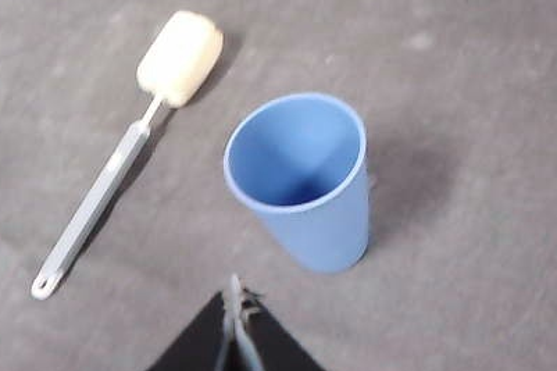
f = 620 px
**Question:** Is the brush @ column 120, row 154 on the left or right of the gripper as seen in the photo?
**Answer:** Left

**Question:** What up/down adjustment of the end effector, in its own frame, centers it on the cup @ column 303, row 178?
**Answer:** Down: 7.8 cm

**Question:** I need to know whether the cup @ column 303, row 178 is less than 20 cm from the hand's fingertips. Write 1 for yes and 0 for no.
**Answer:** 0

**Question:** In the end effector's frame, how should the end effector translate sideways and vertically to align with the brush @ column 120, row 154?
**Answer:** Left: 9.5 cm, then down: 9.3 cm

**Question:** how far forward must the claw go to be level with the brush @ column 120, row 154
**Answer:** 38.5 cm

